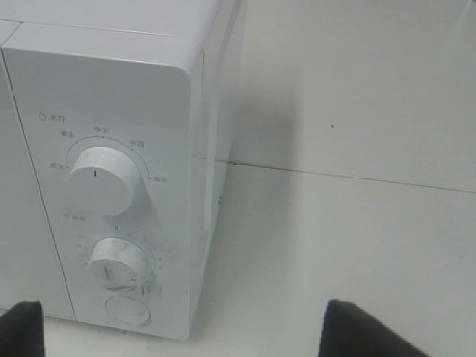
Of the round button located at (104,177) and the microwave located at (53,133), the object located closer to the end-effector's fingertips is the round button.
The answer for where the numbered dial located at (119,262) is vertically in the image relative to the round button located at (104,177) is down.
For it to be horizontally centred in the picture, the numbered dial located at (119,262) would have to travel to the right.
